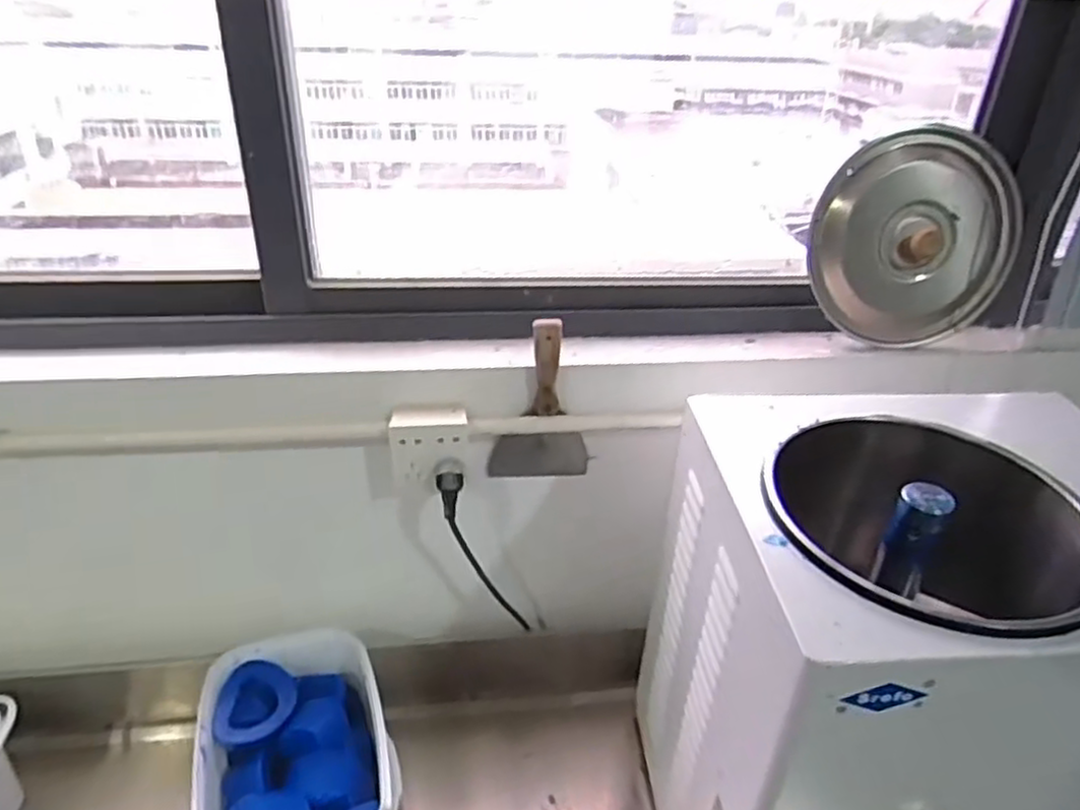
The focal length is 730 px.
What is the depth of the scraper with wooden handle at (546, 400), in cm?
85.9
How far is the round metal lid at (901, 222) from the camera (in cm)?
89.7
